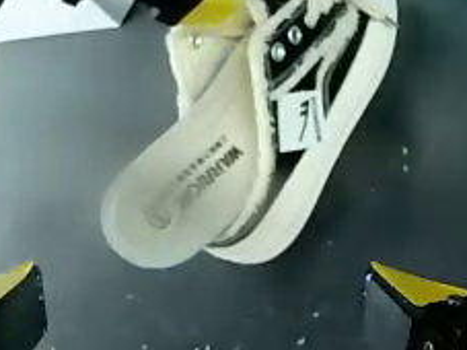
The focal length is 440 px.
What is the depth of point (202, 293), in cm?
28.7
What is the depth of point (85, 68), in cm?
51.7
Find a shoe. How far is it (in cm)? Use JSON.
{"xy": [278, 83], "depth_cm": 25.1}
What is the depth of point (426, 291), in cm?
8.5
